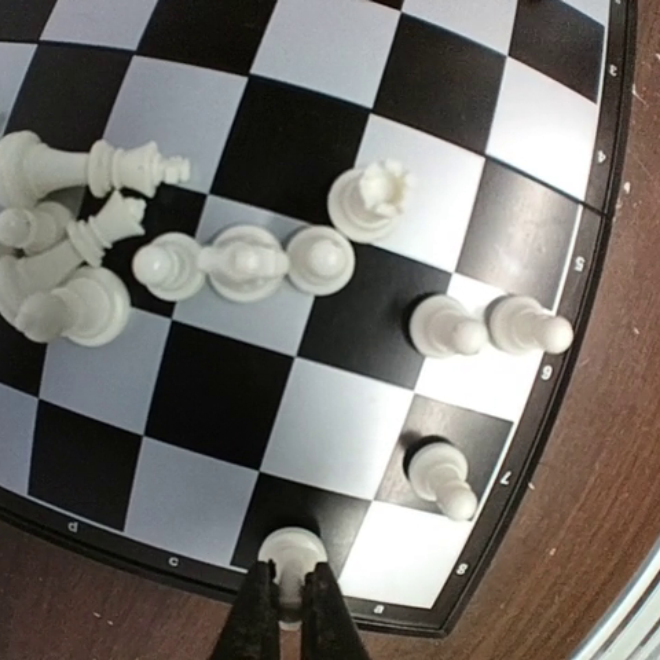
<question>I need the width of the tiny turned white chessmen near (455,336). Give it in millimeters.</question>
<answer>about 14 millimeters</answer>
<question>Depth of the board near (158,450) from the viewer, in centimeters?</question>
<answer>about 11.6 centimeters</answer>
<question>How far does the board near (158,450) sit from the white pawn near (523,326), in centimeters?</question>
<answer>about 9.7 centimeters</answer>
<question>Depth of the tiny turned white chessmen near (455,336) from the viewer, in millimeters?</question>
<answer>about 90 millimeters</answer>
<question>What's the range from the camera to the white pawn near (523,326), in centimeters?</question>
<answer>about 10.2 centimeters</answer>
